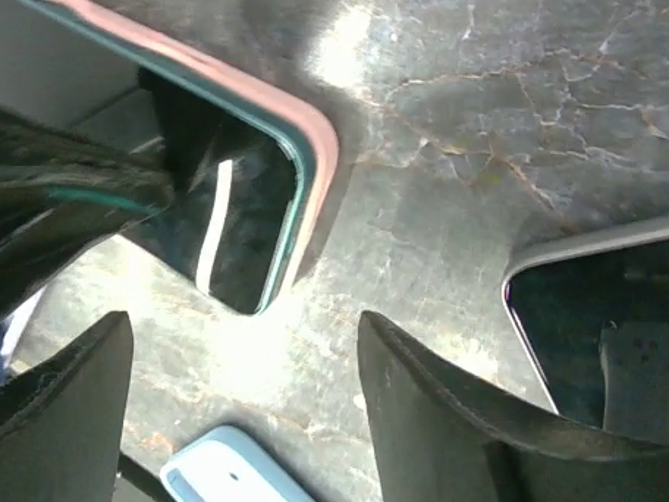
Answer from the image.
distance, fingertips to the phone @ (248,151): 4.7 centimetres.
